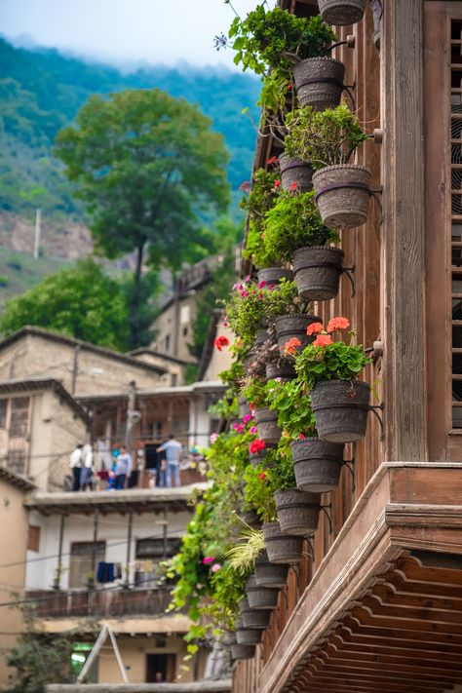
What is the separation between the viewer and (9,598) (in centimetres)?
4341

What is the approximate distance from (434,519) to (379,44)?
12.1ft

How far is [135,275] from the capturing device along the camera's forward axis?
259 feet

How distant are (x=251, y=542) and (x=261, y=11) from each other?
6170mm

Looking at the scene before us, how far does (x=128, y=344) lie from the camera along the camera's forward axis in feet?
246

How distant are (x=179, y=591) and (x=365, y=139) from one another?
36.4ft

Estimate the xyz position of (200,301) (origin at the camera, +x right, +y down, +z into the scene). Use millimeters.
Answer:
(-1499, -2190, 71750)

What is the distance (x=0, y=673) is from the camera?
41.3 metres

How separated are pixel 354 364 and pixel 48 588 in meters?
37.6

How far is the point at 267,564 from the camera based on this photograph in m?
15.0

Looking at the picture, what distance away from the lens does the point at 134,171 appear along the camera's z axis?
3135 inches

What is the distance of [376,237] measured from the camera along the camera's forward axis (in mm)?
10297

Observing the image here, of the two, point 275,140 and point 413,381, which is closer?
point 413,381

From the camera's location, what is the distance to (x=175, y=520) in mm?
45219

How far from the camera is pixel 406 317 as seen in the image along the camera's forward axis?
9141mm

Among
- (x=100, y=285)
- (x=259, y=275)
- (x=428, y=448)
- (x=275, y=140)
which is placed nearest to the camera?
(x=428, y=448)

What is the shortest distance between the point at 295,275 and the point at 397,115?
73.2 inches

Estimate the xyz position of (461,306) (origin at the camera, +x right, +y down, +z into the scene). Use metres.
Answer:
(1.48, -0.26, 9.45)

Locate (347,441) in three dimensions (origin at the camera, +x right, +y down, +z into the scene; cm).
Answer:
(75, 61, 946)

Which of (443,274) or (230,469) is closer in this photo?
(443,274)

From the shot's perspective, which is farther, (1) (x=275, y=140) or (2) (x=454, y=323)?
(1) (x=275, y=140)

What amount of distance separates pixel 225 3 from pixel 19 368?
44947 mm

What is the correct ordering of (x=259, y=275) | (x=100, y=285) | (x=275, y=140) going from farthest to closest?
1. (x=100, y=285)
2. (x=275, y=140)
3. (x=259, y=275)
